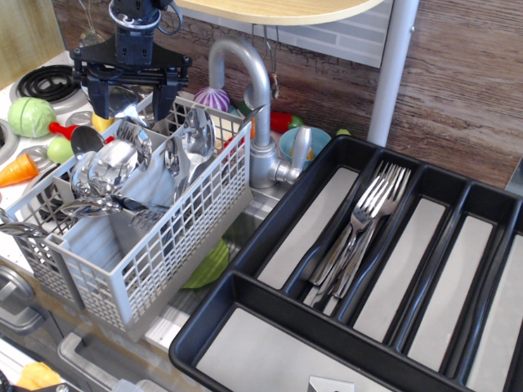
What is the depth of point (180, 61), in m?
0.441
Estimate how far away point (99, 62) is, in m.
0.419
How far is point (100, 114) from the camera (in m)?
0.462
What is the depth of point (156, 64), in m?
0.431
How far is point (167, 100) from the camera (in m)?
0.460
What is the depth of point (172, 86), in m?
0.448
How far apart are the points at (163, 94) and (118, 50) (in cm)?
5.8
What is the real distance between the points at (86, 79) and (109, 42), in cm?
3.8
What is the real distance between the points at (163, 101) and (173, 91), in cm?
1.6
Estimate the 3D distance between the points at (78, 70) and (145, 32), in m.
0.074
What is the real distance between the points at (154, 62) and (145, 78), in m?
0.021
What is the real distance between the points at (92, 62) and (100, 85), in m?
0.020
